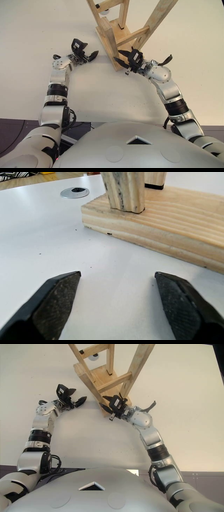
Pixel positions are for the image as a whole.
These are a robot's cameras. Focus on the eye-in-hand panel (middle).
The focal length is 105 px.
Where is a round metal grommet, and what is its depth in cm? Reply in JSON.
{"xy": [74, 193], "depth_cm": 24.0}
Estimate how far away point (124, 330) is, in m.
0.077
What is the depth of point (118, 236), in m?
0.141
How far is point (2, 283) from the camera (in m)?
0.099
